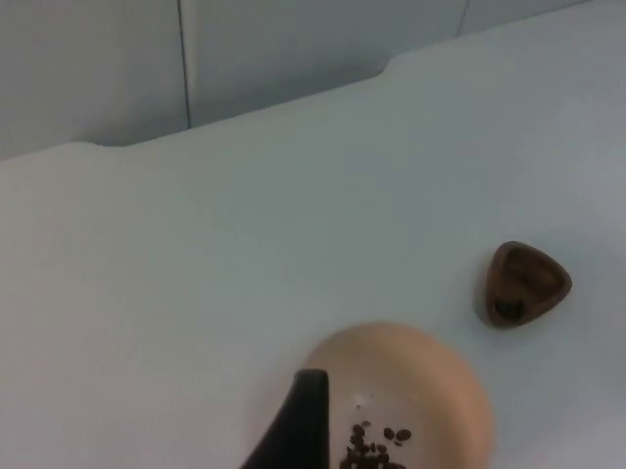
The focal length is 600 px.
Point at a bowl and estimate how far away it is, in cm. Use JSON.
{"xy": [440, 382], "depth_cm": 47.5}
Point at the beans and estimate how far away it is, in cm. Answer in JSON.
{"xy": [372, 450], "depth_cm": 47.4}
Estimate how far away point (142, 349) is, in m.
0.51
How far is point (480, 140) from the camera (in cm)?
71.5
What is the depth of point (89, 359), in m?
0.50
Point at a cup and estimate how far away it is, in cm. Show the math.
Pixel: (523, 283)
Edges: (487, 275), (556, 304)
Apparent size = sqrt((556 - 487)^2 + (304 - 275)^2) = 75 px
True size ≈ 6.9 cm
Distance from the camera = focal length * true size / apparent size = 600 * 6.9 / 75 = 55.2 cm
